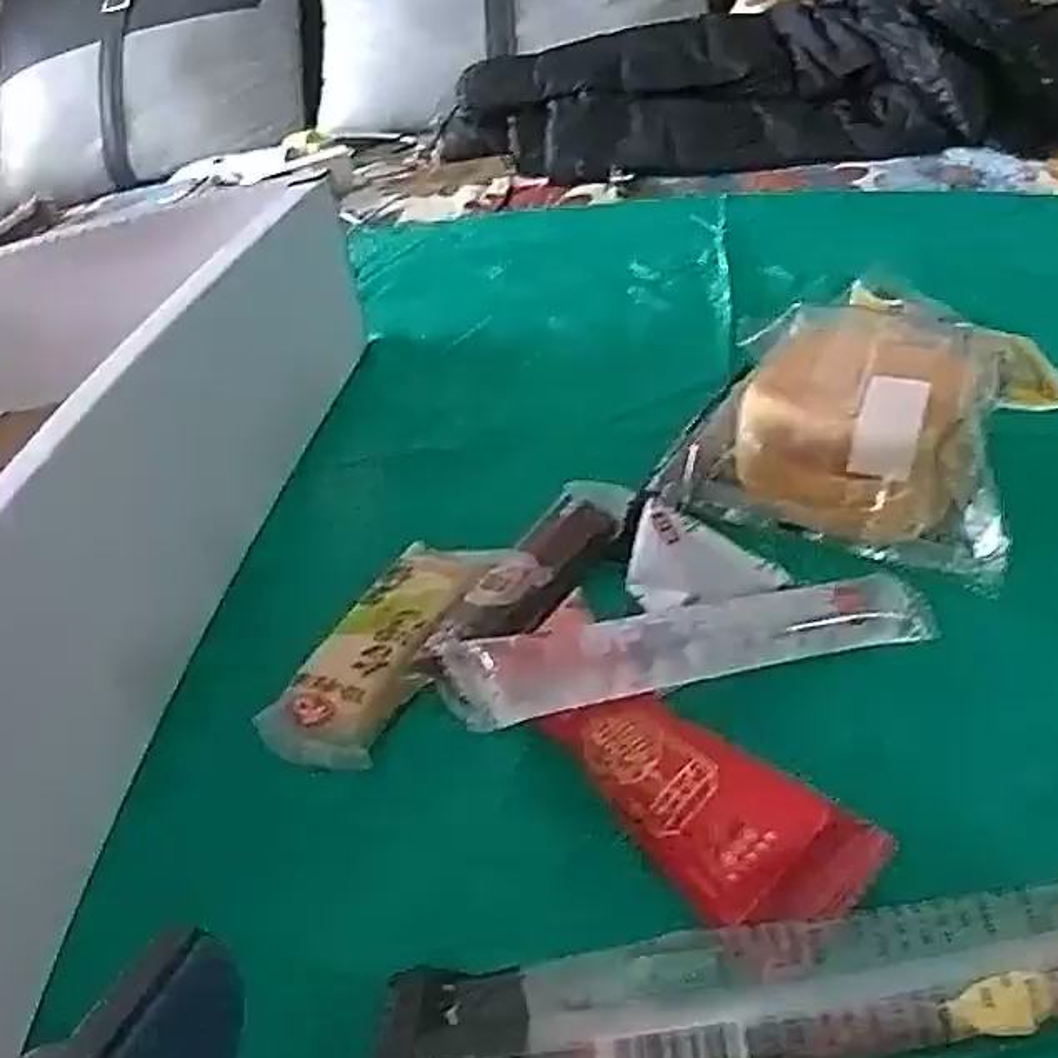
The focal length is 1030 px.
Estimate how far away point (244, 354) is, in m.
0.369
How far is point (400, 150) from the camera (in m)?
1.154
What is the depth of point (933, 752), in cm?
27.3
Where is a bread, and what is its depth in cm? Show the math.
Position in the image: (862, 420)
Opposite edges: (738, 409), (977, 440)
Span in pixels = sqrt((977 - 738)**2 + (440 - 409)**2) = 241 px
Actual span ~ 8.0 cm
Depth = focal length * actual span / span in pixels = 1030 * 8.0 / 241 = 34.2 cm
